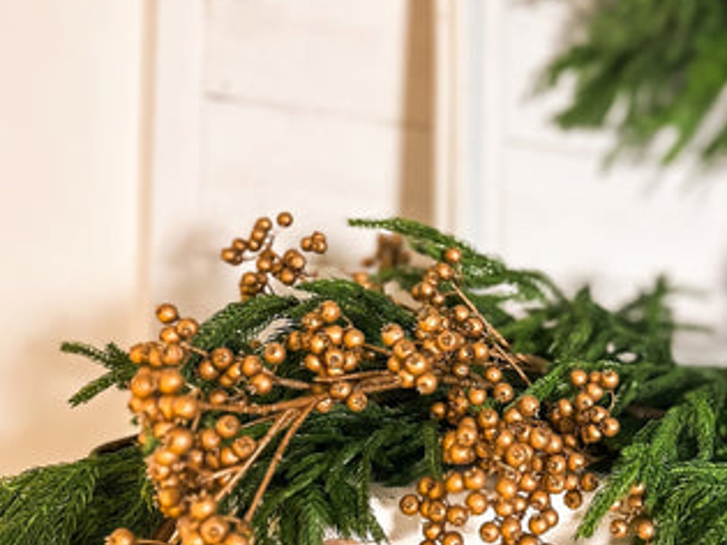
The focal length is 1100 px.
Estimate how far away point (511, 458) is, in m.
0.710
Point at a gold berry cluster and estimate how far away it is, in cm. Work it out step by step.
Pixel: (349, 370)
Edge pixels: (137, 421), (617, 421)
Apparent size = 617 - 137 = 480 px
Actual size: about 31.0 cm
Depth = focal length * actual size / apparent size = 1100 * 31.0 / 480 = 71.0 cm
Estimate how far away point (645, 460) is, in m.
0.750
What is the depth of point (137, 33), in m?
1.141
